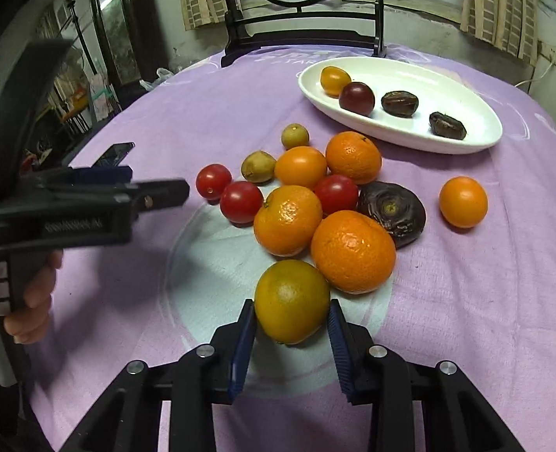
depth difference (the surface at (290, 41) farther than the surface at (284, 159)): 26 centimetres
depth difference (the surface at (332, 61) farther than the surface at (240, 249)): 13 centimetres
depth difference (the surface at (173, 274) farther than the surface at (281, 305)): 6 centimetres
distance the surface at (284, 159) to the surface at (281, 305): 11 centimetres
